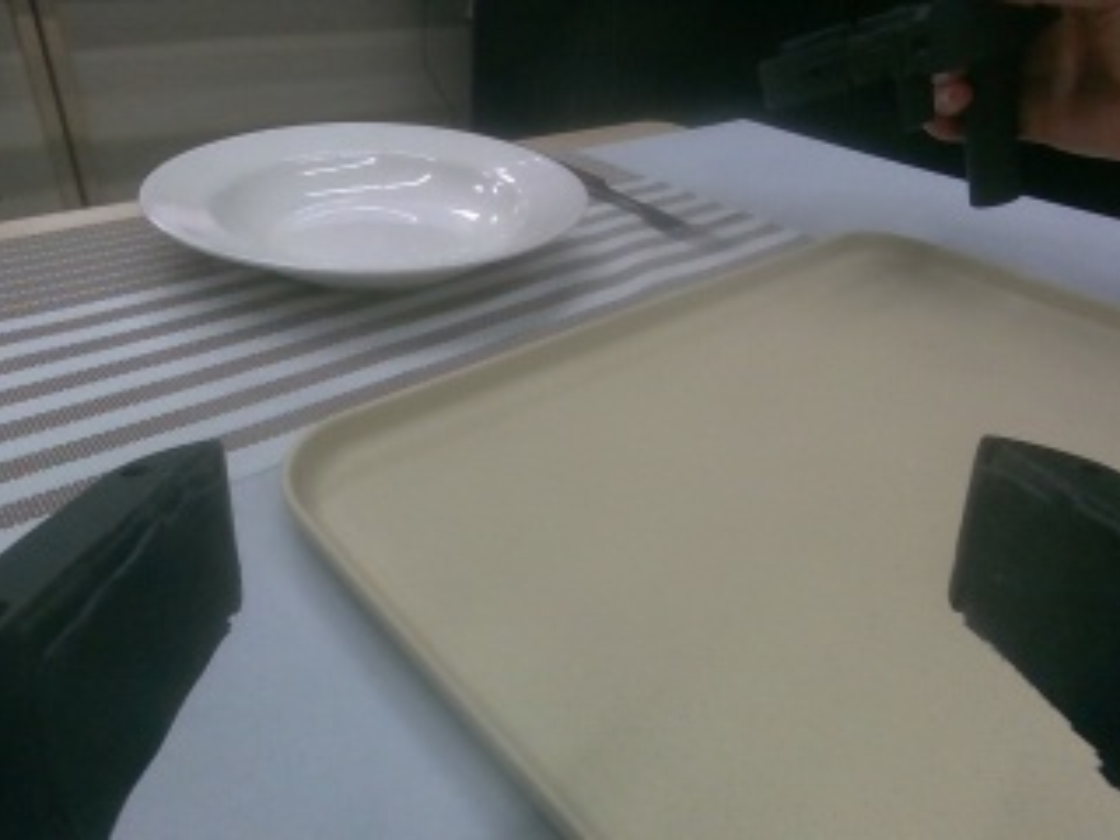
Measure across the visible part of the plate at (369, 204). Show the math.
Actual size ~ 20.6 cm
Opposite edges: (141, 204), (586, 204)
Apparent size = 586 - 141 = 445 px
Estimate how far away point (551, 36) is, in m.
1.418
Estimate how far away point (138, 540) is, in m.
0.072
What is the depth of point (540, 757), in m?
0.166
